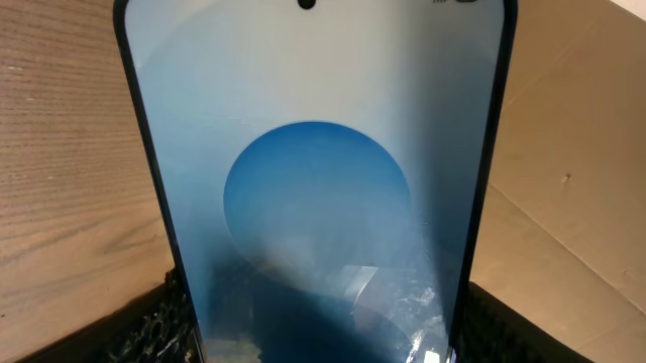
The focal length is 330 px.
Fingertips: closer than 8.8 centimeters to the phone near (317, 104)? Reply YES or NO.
YES
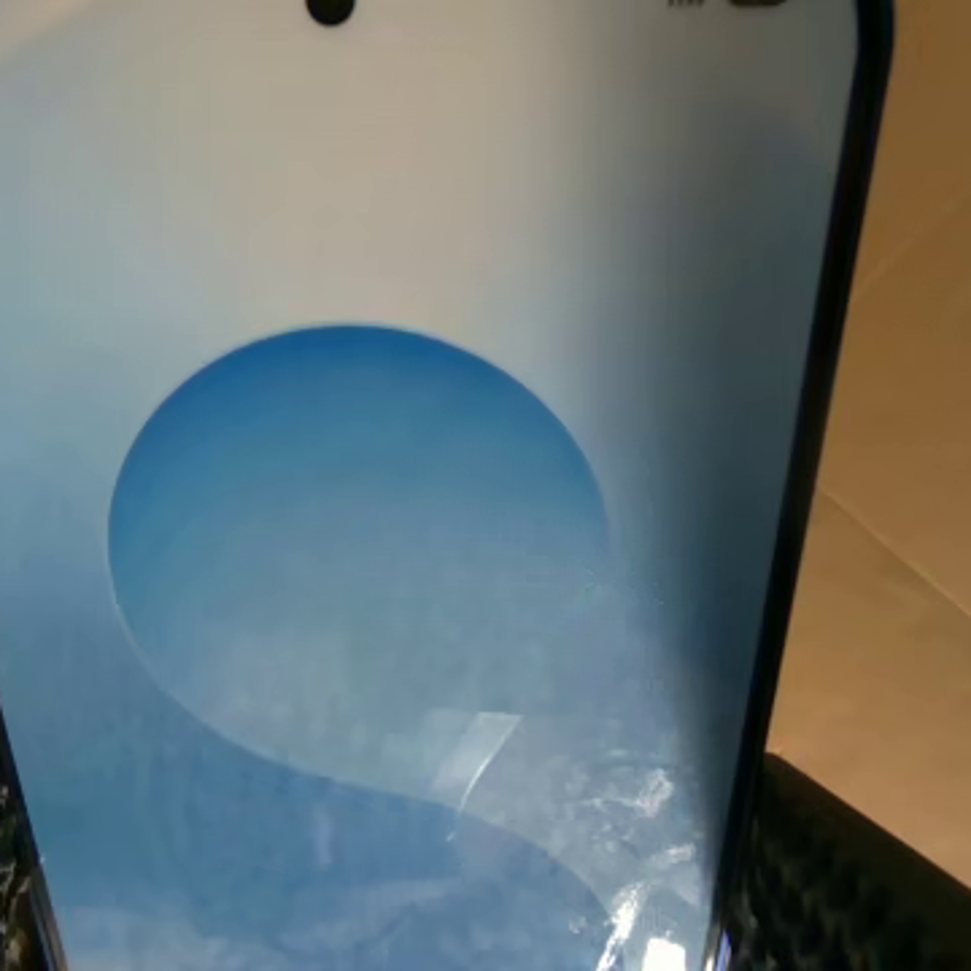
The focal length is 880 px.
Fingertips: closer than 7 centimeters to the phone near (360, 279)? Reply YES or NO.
YES
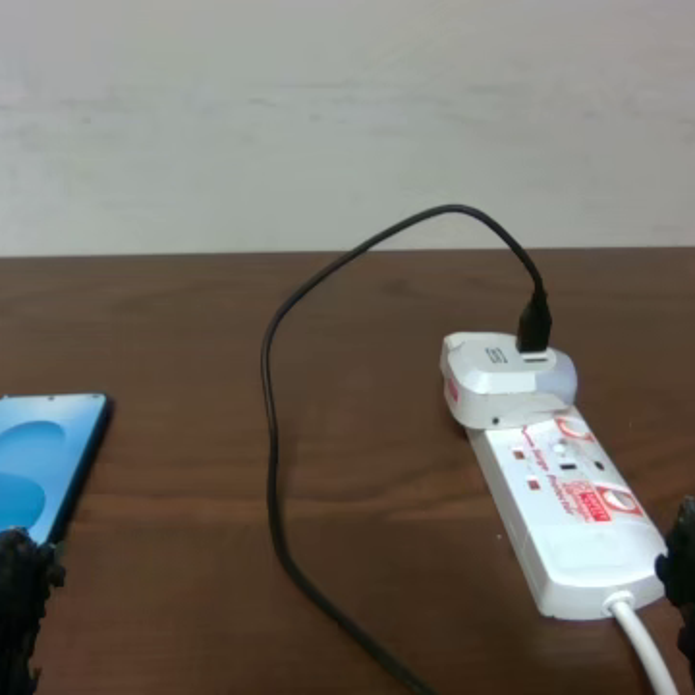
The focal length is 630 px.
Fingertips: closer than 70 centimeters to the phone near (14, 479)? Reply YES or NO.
YES
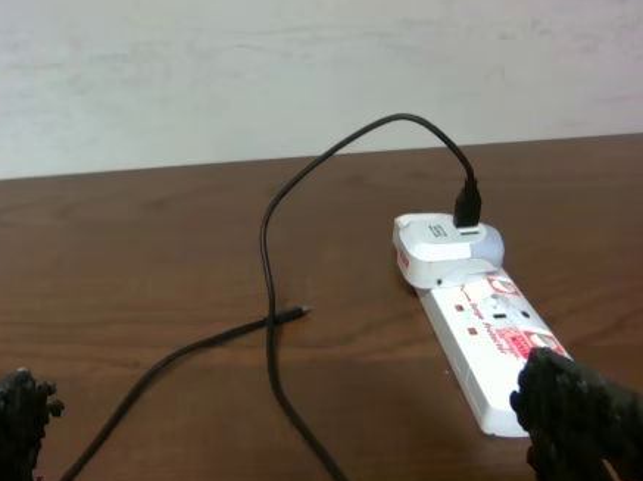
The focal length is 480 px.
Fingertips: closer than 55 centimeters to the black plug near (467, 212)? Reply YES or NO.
YES
